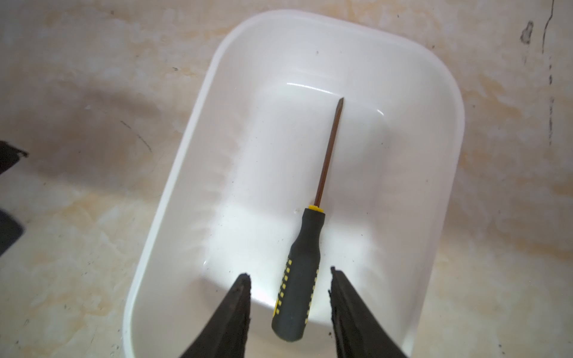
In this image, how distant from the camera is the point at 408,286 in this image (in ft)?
0.39

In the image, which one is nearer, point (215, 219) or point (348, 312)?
point (348, 312)

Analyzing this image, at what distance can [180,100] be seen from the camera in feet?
0.68

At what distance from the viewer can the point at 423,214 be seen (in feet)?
0.41

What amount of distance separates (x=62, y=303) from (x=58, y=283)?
1.8cm

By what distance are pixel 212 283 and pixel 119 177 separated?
0.452 ft

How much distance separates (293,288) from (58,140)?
27.7cm

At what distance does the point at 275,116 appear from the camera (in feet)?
0.63

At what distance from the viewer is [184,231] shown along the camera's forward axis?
0.494 ft

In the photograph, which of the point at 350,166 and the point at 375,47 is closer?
the point at 375,47

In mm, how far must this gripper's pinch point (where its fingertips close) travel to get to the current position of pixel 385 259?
93

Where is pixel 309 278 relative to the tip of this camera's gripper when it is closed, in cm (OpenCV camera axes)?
(1.6, 2.4, 5.9)

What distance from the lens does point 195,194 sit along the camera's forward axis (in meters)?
0.15

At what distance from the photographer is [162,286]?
5.57 inches

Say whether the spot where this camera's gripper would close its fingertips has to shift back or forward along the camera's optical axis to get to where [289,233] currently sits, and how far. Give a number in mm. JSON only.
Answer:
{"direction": "forward", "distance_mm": 88}

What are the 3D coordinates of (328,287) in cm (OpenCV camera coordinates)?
(3.4, 9.4, 17.7)

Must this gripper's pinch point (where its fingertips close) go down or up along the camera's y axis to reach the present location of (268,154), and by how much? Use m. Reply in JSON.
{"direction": "up", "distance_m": 0.068}

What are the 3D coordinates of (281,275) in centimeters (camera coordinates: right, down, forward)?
(-0.7, 8.5, 18.0)

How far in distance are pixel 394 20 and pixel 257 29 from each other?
149mm

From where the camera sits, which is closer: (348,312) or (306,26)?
(348,312)

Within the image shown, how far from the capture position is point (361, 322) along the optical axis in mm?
63

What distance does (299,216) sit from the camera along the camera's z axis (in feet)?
0.60

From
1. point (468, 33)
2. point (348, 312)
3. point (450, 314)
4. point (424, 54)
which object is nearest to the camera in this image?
point (348, 312)

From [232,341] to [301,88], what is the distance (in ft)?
0.60

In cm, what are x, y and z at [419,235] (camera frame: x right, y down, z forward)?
(8.0, 3.5, 12.3)

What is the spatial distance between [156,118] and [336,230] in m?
0.21

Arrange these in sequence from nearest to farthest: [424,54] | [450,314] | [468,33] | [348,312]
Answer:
1. [348,312]
2. [424,54]
3. [450,314]
4. [468,33]
